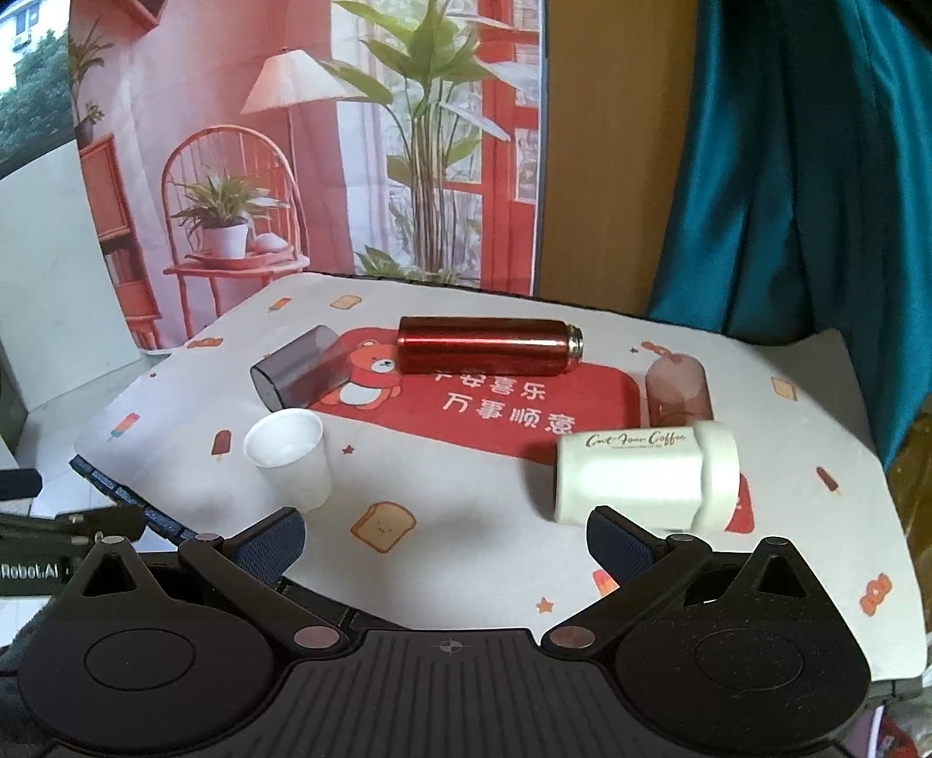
- Looking from the red metal flask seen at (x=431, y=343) in the image, is the white tumbler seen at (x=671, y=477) up or down?
= down
- Horizontal direction for moving the red metal flask to the white cup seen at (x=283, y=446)? (left/right)
= left
- Camera directions only: what left/right, up/down and forward/back move takes the white cup seen at (x=283, y=446) to the white tumbler seen at (x=671, y=477)? Give it in centimetres. Count right and up and forward as positive.
= [29.4, -1.6, -7.7]
- Is the red metal flask too wide to go between the gripper's fingers at their full opening of 3.3 centimetres? (Y/N)
= Y
- If the gripper picked up the white tumbler, would it bring it closer to the camera or farther from the camera to place it at the red metal flask?
= farther
